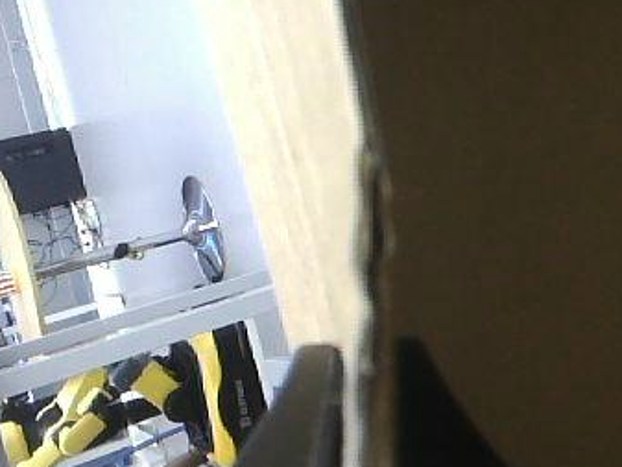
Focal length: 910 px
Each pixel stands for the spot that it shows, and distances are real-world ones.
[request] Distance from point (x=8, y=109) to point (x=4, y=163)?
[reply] 0.32 m.
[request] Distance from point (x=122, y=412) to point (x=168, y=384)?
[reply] 0.39 m.
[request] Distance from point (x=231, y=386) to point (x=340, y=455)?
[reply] 3.38 m.
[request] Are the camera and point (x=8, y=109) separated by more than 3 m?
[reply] Yes.
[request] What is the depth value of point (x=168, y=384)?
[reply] 3.85 m.
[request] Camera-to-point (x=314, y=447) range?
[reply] 0.09 m.
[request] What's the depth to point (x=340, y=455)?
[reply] 0.09 m.
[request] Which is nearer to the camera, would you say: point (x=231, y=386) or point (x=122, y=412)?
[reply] Point (x=231, y=386).
